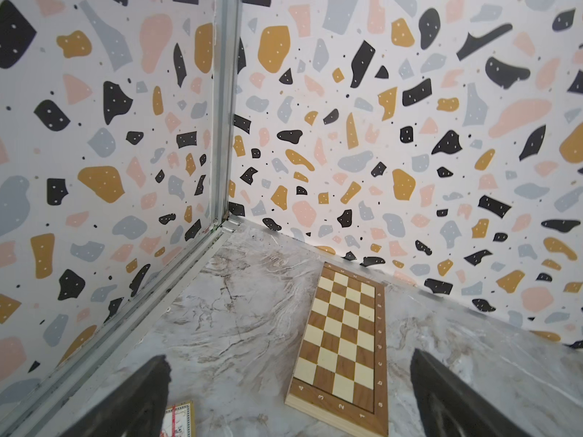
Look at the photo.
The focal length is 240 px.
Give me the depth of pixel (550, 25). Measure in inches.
12 in
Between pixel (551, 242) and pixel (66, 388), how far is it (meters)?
0.74 m
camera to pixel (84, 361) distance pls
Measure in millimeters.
295 mm
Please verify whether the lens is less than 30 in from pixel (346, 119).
Yes
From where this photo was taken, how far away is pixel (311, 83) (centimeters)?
41 cm
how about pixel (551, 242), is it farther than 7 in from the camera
Yes
